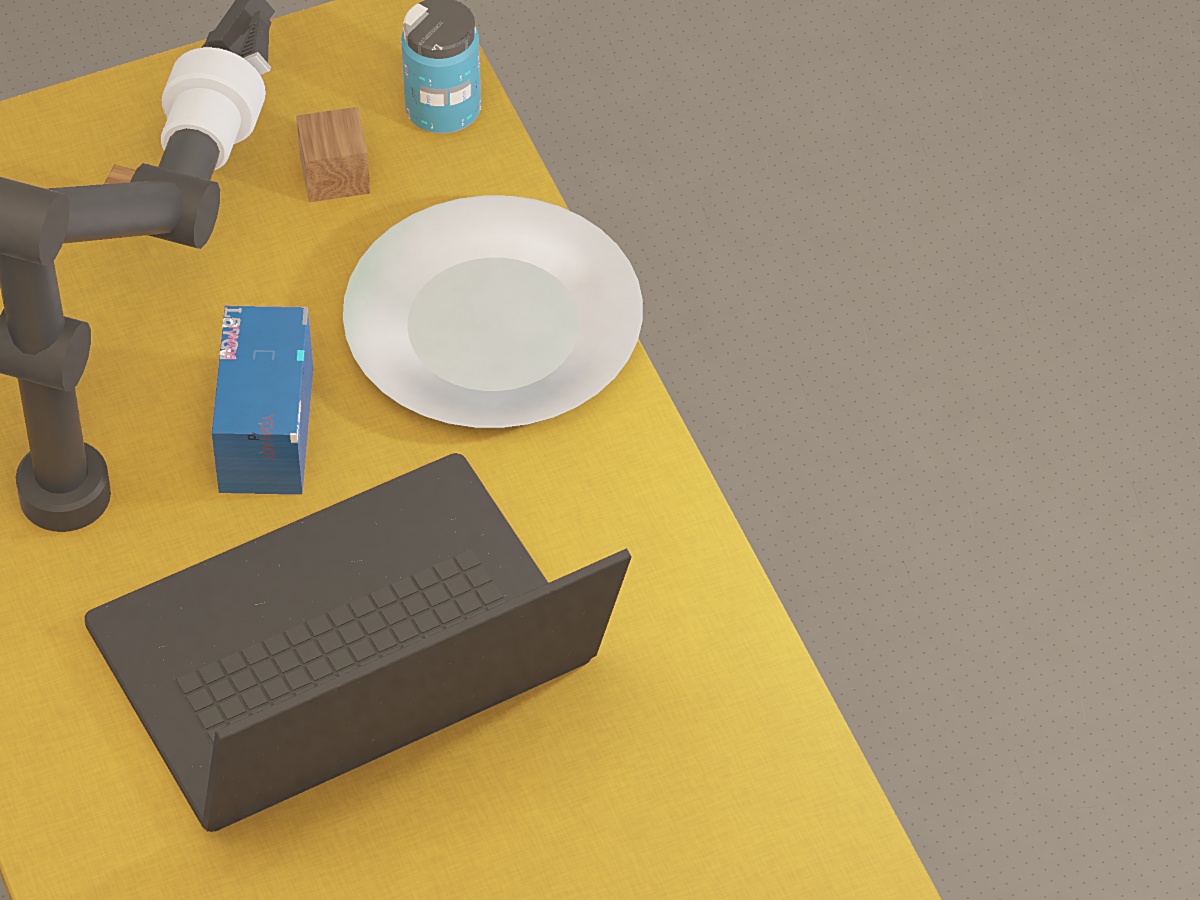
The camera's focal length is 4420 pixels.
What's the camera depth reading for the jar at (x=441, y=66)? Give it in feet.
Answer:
roughly 12.4ft
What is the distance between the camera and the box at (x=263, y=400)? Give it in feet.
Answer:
roughly 11.7ft
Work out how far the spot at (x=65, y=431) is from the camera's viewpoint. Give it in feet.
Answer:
roughly 11.5ft
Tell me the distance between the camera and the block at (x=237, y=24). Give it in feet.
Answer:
roughly 12.2ft
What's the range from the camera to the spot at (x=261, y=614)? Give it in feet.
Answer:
roughly 11.5ft
